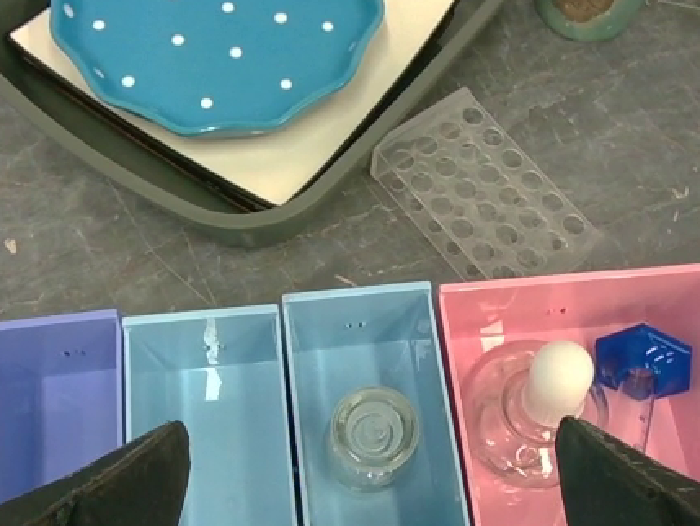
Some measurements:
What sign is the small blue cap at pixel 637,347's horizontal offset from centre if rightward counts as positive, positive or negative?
positive
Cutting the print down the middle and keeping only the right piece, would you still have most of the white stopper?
yes
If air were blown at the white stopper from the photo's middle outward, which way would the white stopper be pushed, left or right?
right
